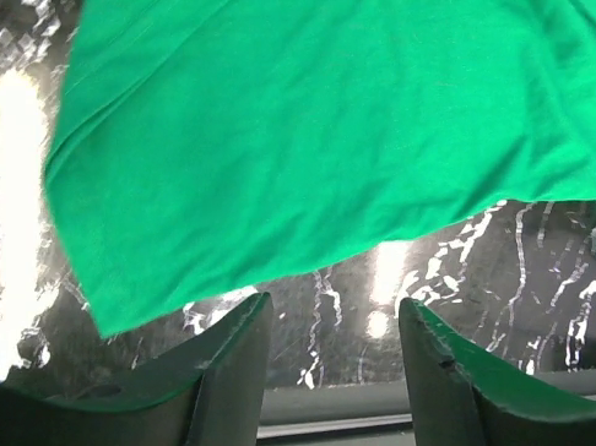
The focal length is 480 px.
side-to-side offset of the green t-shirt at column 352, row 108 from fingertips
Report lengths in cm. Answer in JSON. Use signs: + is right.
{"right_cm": 0.7}

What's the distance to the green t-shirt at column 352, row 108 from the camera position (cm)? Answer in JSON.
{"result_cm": 26.5}

